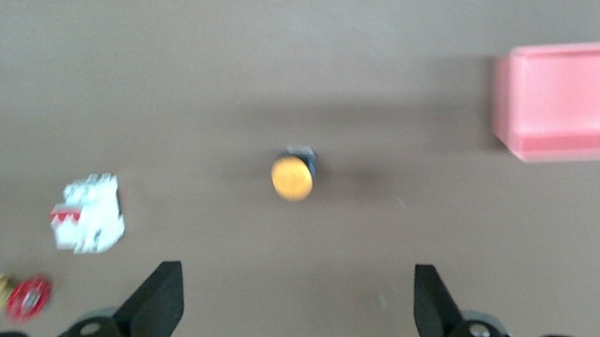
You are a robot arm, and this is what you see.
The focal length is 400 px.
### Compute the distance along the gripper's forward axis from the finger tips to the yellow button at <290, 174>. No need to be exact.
About 23 centimetres.

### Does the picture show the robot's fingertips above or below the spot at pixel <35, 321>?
In the picture, the robot's fingertips are above the spot at pixel <35, 321>.

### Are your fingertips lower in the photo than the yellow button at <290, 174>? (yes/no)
Yes.

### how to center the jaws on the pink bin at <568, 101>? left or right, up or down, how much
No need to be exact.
I'd say 29 centimetres to the right and 6 centimetres up.

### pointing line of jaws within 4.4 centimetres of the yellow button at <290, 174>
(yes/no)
Yes.

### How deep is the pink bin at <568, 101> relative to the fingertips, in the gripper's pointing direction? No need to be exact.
29 centimetres along the approach axis.

